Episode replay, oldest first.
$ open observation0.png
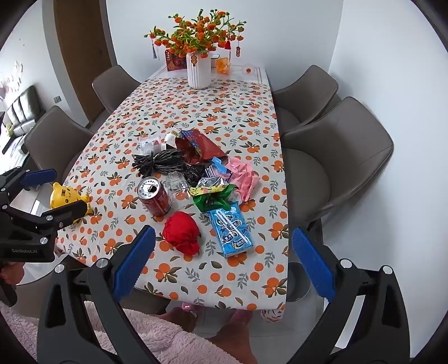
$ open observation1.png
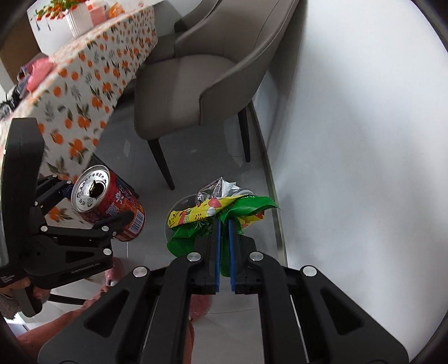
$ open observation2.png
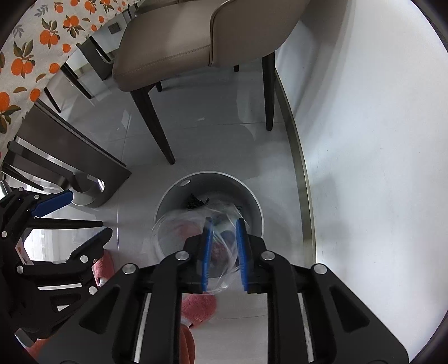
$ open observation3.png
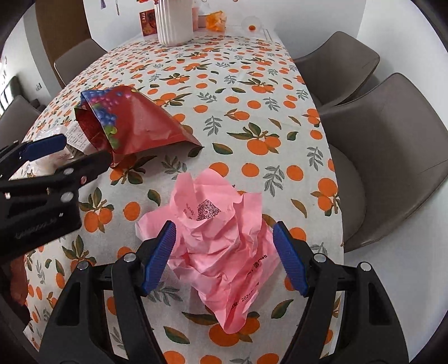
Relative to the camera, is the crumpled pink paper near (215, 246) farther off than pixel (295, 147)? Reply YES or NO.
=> NO.
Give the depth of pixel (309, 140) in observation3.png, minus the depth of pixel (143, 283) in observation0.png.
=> -10.0 cm.
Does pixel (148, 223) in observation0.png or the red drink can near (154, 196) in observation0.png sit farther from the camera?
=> Pixel (148, 223) in observation0.png.
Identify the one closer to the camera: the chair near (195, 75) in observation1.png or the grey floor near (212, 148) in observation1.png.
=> The chair.
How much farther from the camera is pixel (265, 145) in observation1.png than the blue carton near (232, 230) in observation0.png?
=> 50.4 cm.
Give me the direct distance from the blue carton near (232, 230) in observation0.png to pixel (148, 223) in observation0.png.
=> Roughly 21.5 cm.
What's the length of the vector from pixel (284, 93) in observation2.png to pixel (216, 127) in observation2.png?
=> Roughly 34.5 cm.
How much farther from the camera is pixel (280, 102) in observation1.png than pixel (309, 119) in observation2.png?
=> 8.8 cm.
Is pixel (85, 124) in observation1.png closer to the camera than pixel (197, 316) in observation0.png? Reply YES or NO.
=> YES.
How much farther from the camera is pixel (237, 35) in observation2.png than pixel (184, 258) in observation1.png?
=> 14.7 cm.
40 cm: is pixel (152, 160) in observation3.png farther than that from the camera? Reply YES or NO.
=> NO.
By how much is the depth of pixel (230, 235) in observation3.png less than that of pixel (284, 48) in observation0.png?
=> 79.4 cm.
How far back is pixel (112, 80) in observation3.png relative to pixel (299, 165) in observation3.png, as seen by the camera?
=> Roughly 12.8 cm.
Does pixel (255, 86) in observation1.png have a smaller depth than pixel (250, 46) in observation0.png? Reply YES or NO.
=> YES.
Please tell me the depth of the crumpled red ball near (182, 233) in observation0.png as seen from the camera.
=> Roughly 32.9 cm.
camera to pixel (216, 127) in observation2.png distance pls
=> Roughly 70.4 cm.
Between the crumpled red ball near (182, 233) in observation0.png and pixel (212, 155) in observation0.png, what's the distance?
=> Roughly 23.3 cm.
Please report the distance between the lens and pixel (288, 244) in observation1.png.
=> Roughly 62.9 cm.
